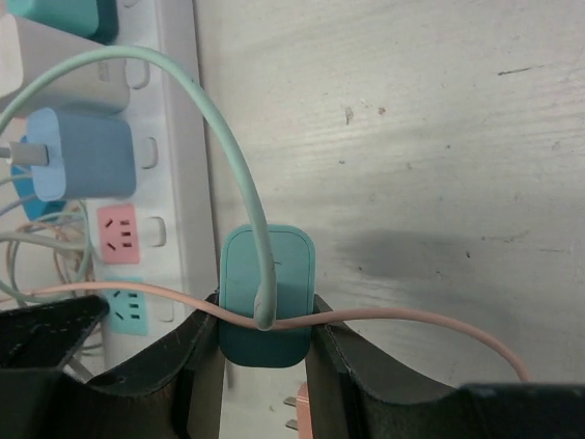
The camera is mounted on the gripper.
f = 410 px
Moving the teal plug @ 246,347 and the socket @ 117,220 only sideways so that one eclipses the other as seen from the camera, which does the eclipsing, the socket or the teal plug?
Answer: the teal plug
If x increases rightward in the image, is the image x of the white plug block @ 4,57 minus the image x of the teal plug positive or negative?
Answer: negative
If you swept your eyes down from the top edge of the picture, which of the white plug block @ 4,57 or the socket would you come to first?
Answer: the white plug block
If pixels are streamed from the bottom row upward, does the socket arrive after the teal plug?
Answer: yes
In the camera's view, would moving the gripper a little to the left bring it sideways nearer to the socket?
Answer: yes
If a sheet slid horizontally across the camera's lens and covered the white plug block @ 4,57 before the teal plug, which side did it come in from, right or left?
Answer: left
